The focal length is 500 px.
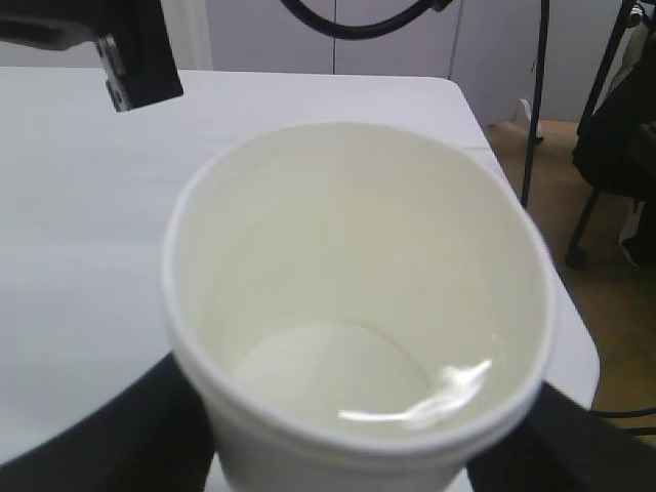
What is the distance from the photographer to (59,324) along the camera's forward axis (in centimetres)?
25.3

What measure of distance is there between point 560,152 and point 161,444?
188.1 cm

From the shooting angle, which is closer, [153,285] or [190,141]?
[153,285]

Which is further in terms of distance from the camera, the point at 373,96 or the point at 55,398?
the point at 373,96

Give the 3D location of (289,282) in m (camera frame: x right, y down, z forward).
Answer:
(-0.010, 0.014, 0.130)

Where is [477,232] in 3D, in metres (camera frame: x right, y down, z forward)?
(0.031, 0.001, 0.105)

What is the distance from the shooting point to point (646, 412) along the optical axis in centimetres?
97.5

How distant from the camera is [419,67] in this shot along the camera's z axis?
150.3 cm

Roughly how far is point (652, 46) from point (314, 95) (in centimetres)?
84.5

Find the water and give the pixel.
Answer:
(410, 405)

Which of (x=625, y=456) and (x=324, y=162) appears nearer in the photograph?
(x=625, y=456)

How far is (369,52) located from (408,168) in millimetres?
1437

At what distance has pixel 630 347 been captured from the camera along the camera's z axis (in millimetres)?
1111

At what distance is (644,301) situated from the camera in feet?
4.013

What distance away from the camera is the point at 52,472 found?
6.5 cm

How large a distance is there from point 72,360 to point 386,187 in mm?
192

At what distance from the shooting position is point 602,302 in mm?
1222

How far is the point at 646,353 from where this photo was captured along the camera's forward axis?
1.100 m
